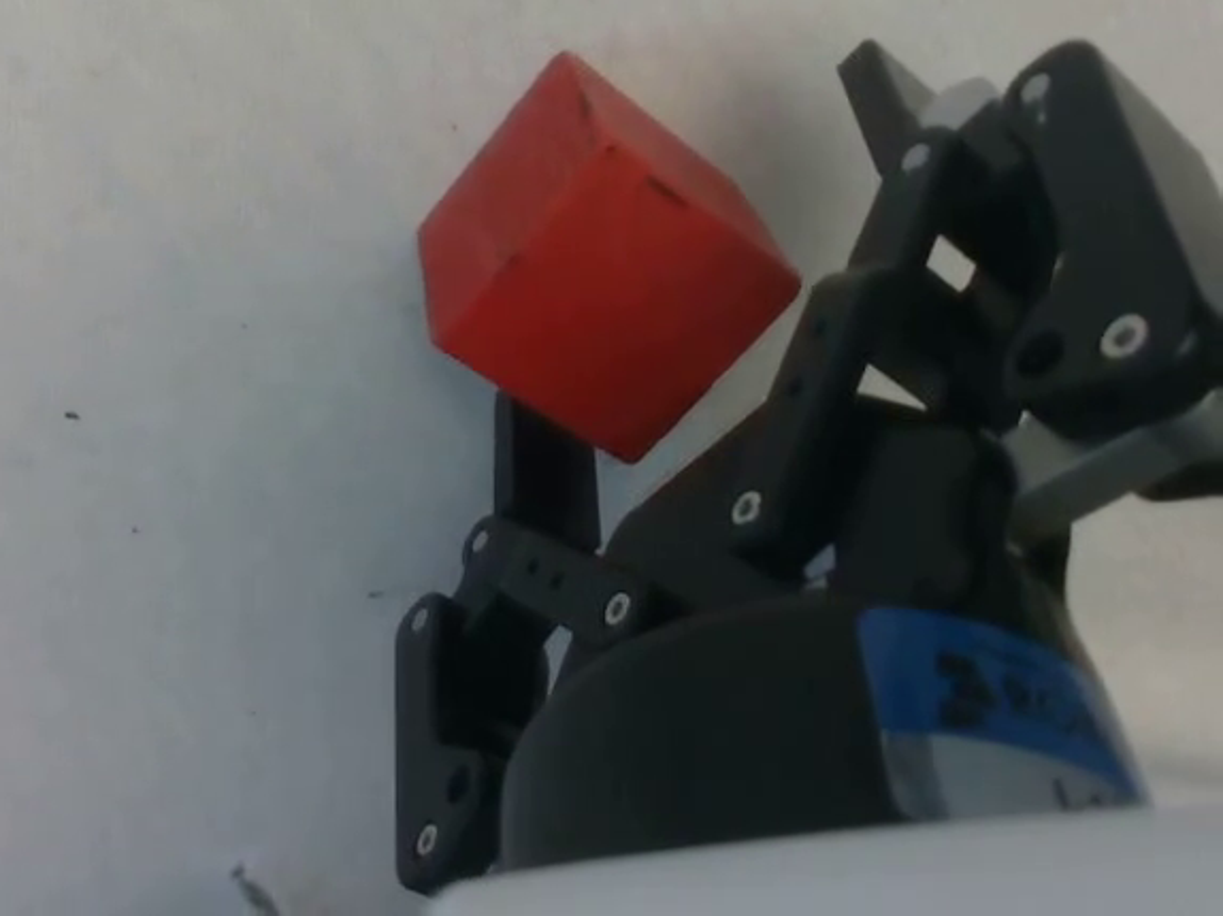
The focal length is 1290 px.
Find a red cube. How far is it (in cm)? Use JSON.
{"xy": [599, 267], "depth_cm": 22.5}
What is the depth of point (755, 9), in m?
0.254
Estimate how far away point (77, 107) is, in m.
0.246
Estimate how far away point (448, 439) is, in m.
0.298
